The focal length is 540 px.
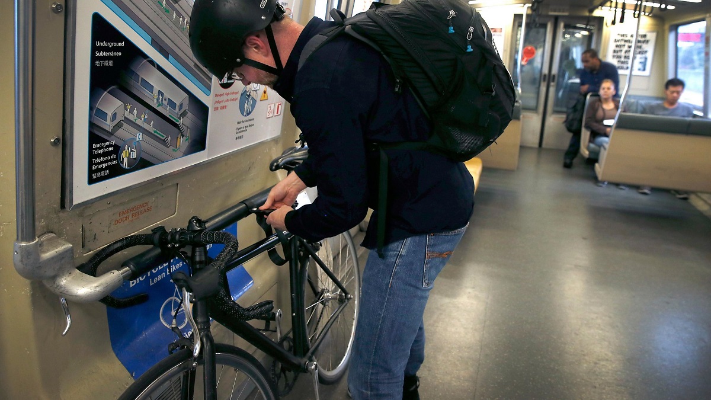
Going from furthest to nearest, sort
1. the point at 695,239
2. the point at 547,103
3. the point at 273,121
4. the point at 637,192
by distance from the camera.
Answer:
the point at 547,103, the point at 637,192, the point at 695,239, the point at 273,121

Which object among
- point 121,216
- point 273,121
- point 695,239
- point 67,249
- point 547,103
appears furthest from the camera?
point 547,103

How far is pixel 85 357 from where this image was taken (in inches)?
64.2

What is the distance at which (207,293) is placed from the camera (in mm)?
1436

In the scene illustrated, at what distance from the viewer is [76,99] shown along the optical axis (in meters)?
1.35

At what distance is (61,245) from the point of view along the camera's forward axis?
4.59 feet

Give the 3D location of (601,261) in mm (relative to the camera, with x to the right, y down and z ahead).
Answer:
(2152, 540, 4703)

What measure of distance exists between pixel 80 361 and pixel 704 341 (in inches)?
140

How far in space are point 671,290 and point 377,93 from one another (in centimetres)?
376

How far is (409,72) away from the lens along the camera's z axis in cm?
140

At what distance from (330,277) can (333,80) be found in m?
1.48

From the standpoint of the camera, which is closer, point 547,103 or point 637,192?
point 637,192

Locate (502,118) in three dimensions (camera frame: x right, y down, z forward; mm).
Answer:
(429, -237, 1570)

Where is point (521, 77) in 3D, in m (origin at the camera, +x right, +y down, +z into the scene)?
(3.36, -2.49, 10.89)

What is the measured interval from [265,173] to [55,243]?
1.37 metres

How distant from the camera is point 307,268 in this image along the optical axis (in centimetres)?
244

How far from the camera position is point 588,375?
3008 millimetres

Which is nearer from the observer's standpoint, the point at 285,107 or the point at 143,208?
the point at 143,208

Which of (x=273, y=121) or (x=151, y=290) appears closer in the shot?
(x=151, y=290)

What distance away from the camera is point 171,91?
1747mm

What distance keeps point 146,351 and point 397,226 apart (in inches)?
38.5

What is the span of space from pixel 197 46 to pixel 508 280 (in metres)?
3.41

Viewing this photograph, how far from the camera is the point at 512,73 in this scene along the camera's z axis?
9.30 metres
